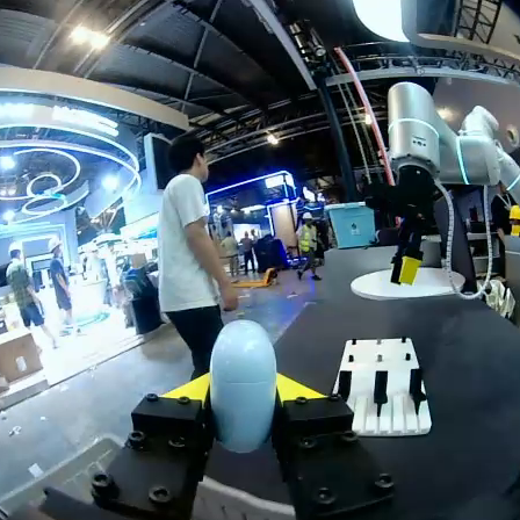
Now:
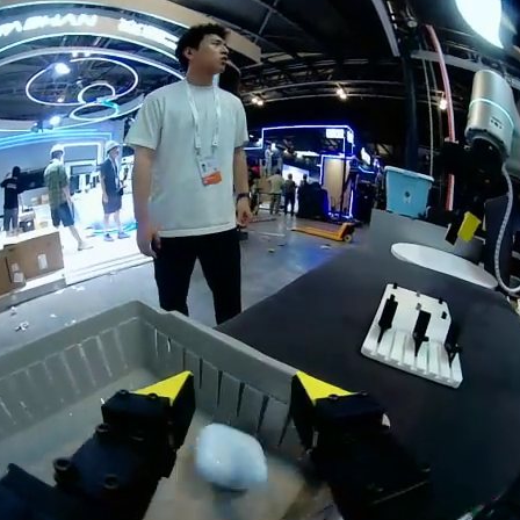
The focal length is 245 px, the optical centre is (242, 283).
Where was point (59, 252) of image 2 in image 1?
[35, 353]
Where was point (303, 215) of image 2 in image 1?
[264, 269]
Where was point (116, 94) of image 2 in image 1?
[62, 184]
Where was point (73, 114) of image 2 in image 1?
[25, 208]
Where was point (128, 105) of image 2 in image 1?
[74, 194]
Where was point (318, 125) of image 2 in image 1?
[257, 178]
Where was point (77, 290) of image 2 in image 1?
[61, 390]
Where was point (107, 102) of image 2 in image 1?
[54, 194]
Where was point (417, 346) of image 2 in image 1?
[378, 407]
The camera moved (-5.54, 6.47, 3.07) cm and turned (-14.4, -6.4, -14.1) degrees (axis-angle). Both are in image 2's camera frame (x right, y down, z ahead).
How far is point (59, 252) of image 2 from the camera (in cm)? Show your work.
Match in image 1: (35, 353)
Lens distortion: too large to triangulate
Depth ~ 226.2 cm
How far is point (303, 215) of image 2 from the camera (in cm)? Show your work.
Match in image 1: (264, 269)
Lens distortion: small
Corrected for the turn = (264, 269) rotated by (14.4, 6.4, 14.1) degrees = (304, 215)
Shift in x = 304 - 303 = 1 px, too small to triangulate
Depth ~ 578.0 cm
